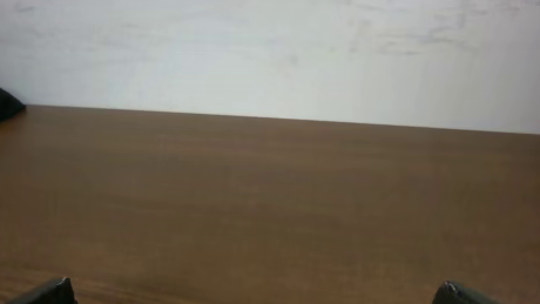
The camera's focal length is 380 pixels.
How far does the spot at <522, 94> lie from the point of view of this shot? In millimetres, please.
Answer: 567 mm
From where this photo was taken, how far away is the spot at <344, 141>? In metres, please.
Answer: 0.57 m
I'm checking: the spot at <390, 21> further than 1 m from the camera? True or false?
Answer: false
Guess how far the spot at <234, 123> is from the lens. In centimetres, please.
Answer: 62 cm
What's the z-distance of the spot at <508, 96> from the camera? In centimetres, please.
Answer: 57 cm
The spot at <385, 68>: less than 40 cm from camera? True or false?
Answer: false
